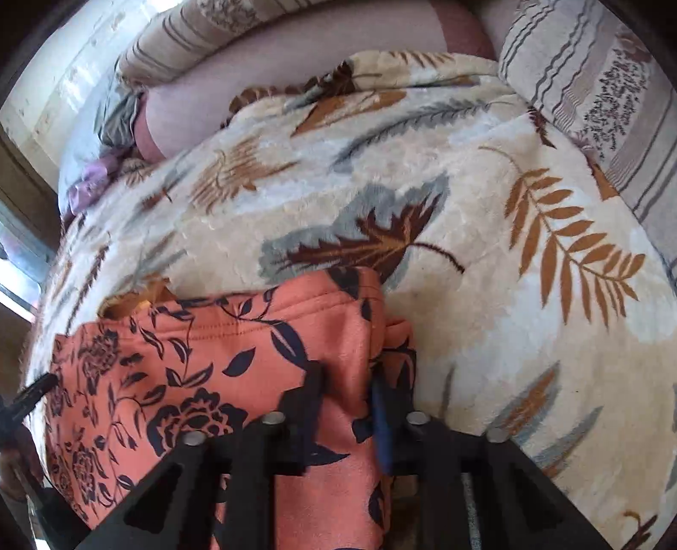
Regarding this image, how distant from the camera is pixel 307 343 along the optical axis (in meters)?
0.119

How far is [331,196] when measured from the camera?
0.697 ft

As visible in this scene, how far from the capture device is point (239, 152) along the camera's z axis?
1.029 feet

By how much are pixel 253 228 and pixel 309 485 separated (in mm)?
197

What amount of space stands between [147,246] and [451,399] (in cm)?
35.4

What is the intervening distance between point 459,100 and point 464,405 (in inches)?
13.54

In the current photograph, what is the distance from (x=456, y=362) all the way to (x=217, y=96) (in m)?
0.544

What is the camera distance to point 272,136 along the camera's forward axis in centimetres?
31.3

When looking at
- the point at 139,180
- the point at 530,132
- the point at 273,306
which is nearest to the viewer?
the point at 273,306

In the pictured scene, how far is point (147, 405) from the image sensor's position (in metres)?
0.122

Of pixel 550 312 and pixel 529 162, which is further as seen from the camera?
pixel 529 162

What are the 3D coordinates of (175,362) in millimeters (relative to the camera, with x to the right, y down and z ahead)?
(-111, 56, 145)

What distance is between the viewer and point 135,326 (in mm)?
173

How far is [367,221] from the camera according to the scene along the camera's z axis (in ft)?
0.616

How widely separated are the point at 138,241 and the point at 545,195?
458mm

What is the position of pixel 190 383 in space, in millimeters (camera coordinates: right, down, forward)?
(-92, 64, 133)

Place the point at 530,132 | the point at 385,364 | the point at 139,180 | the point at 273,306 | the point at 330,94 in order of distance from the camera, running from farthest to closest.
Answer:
the point at 139,180 → the point at 330,94 → the point at 530,132 → the point at 273,306 → the point at 385,364

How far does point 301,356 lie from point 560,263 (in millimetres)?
172

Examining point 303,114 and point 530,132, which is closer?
point 530,132

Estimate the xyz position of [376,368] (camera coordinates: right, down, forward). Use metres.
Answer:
(0.017, 0.040, 0.108)

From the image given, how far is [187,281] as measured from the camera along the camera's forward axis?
0.214m

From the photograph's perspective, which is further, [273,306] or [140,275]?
[140,275]

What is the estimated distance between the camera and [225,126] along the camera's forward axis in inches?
16.44
